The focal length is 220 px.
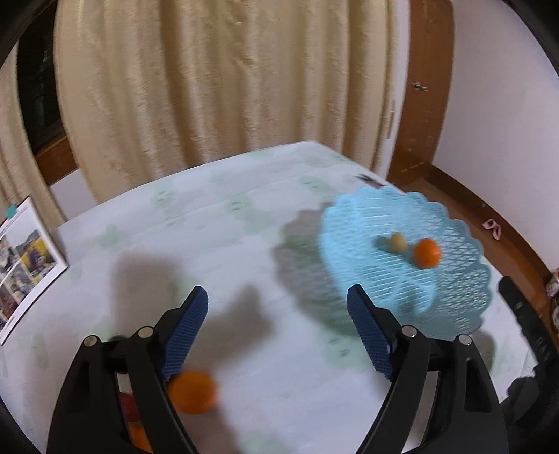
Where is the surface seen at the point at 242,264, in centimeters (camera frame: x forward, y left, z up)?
(24.6, 4.0, -4.0)

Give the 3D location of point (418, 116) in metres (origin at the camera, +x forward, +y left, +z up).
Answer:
(1.229, -1.104, 0.888)

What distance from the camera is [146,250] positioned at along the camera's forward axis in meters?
0.260

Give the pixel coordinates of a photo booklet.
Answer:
(23,265)

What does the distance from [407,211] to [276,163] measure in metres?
0.269

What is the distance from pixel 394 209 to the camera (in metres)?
0.266

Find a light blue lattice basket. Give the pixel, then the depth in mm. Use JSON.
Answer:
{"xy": [450, 290], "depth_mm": 188}

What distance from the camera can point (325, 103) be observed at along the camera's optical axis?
68.8 cm

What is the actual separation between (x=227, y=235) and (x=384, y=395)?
0.260m

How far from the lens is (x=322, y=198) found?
13.25 inches

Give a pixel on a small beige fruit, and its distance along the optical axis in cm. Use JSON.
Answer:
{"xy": [398, 242], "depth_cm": 24.0}

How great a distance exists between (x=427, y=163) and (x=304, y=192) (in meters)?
2.233

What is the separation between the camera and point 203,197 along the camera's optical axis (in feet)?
1.122

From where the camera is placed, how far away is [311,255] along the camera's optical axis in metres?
0.254

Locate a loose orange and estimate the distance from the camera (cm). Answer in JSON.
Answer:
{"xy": [194, 391], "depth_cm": 12.0}

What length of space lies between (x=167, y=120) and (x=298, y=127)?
0.451m

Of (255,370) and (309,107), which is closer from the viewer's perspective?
(255,370)

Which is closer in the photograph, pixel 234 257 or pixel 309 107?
pixel 234 257

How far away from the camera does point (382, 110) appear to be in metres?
0.753

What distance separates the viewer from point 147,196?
0.339m
